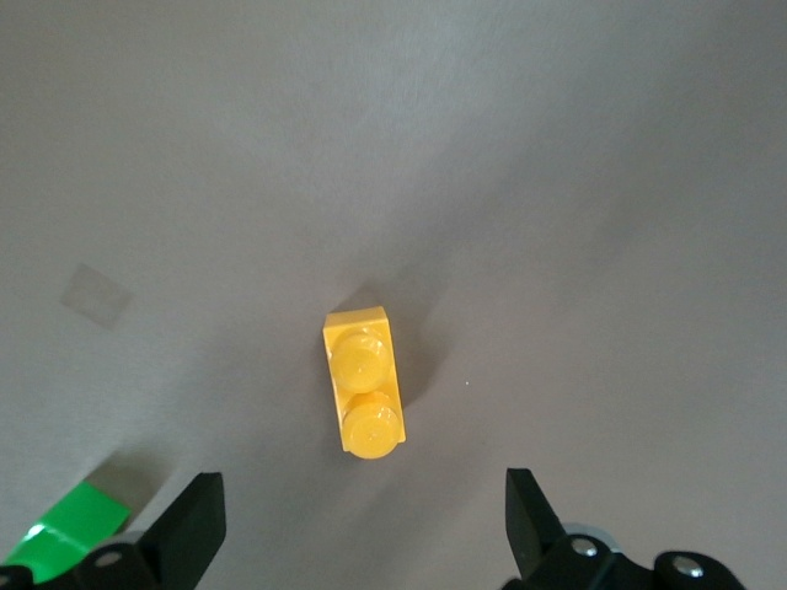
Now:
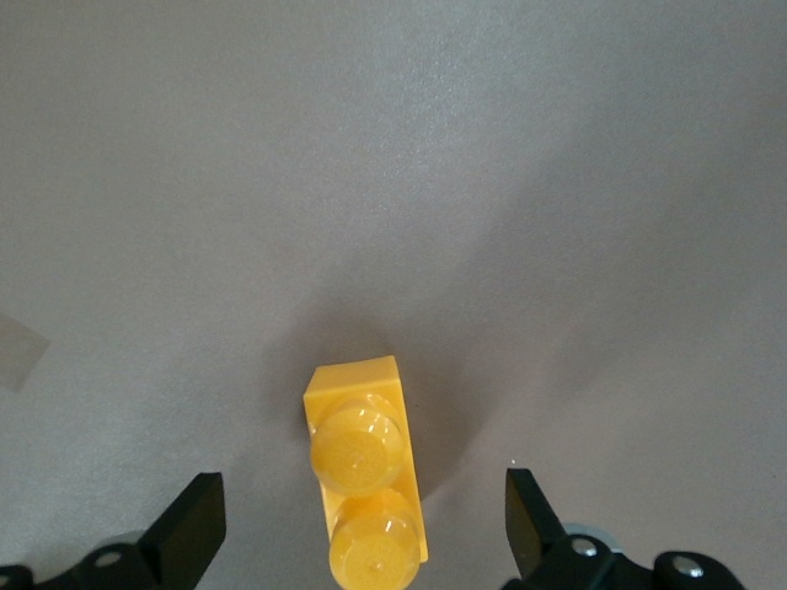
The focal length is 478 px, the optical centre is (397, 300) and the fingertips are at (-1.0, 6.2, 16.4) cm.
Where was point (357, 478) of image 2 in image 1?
[360, 379]
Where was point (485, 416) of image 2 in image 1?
[447, 350]
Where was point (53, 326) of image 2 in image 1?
[135, 282]
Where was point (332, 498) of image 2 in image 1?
[342, 395]
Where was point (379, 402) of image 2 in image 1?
[374, 333]
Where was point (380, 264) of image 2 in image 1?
[374, 240]
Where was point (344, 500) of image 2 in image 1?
[350, 398]
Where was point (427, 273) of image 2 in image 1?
[407, 247]
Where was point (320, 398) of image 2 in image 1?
[334, 331]
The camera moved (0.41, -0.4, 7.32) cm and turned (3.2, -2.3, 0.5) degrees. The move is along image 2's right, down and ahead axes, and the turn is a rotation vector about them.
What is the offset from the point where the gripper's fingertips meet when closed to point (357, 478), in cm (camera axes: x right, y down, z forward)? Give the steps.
Match in image 1: (360, 379)
Lens distortion: small
Corrected for the turn = (360, 379) rotated by (-3.2, 2.3, -0.5) degrees = (380, 407)
Shift in y = 407 − 478 = -71 px
Pixels from centre = 407 − 300 = 107 px
Depth = (focal length × move down − pixels from centre × move ahead) / shift = (478 × (-0.4) − 107 × 7.32) / (-71) = (-191.2 − 783.24) / (-71) = -974.44 / (-71) = 13.7 cm
Right of the camera = (x − centre x) × depth / focal length = (357 − 397) × 13.7 / 478 = -1.1 cm
Down from the camera = (y − centre y) × depth / focal length = (478 − 300) × 13.7 / 478 = 5.1 cm
From the fingertips = (right, down, depth) − fingertips = (-1.1, 5.1, 13.7) − (-1.0, 6.2, 16.4) = (-0.1, -1.1, -2.7) cm
Would the fingertips close on that exact spot? maybe
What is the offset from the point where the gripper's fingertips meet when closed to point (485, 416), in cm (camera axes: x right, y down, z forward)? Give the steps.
Match in image 1: (447, 350)
Lens distortion: small
Corrected for the turn = (447, 350) rotated by (-3.2, 2.3, -0.5) degrees = (468, 377)
Shift in y = 377 − 416 = -39 px
Pixels from centre = 377 − 300 = 77 px
Depth = (focal length × move down − pixels from centre × move ahead) / shift = (478 × (-0.4) − 77 × 7.32) / (-39) = (-191.2 − 563.64) / (-39) = -754.84 / (-39) = 19.4 cm
Right of the camera = (x − centre x) × depth / focal length = (485 − 397) × 19.4 / 478 = 3.6 cm
Down from the camera = (y − centre y) × depth / focal length = (416 − 300) × 19.4 / 478 = 4.7 cm
From the fingertips = (right, down, depth) − fingertips = (3.6, 4.7, 19.4) − (-1.0, 6.2, 16.4) = (4.6, -1.5, 3.0) cm
Would the fingertips close on that exact spot? no
